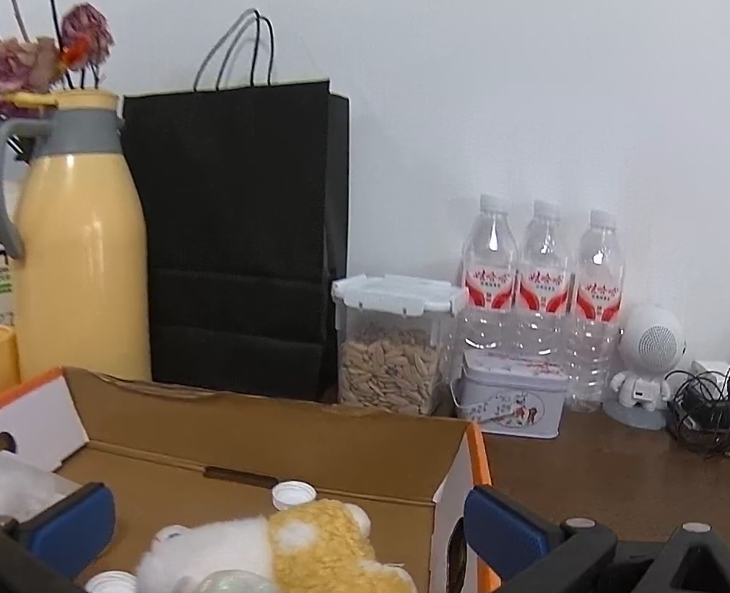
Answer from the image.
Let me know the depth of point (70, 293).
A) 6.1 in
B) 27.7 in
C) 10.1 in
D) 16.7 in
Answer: D
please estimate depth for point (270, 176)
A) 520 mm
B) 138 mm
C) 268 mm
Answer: A
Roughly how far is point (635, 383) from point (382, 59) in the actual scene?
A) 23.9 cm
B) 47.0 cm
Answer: B
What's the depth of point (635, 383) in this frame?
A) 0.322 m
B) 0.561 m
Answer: B
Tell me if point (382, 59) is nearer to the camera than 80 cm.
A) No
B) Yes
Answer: B
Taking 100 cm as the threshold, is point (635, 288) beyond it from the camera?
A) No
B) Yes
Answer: A
